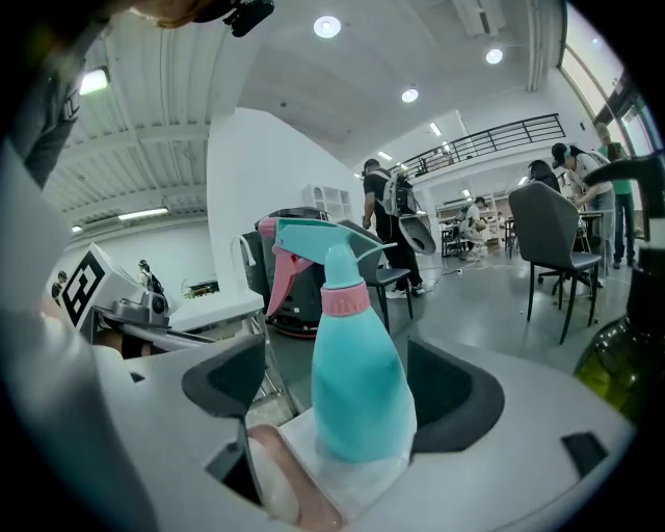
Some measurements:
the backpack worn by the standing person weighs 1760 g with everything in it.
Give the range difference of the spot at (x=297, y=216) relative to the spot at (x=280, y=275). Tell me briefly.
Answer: Measured from the camera, the spot at (x=297, y=216) sits behind the spot at (x=280, y=275) by 104 cm.
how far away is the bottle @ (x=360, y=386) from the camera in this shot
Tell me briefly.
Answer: The bottle @ (x=360, y=386) has a depth from the camera of 9 cm.
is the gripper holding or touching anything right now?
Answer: the teal spray bottle with the pink trigger is between its jaws, though it's hard to tell if they're actually gripping it.
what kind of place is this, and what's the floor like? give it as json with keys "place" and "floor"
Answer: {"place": "large indoor workspace", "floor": "smooth and grey"}
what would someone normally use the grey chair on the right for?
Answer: it's normally used for sitting on.
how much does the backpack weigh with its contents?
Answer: 1760 g
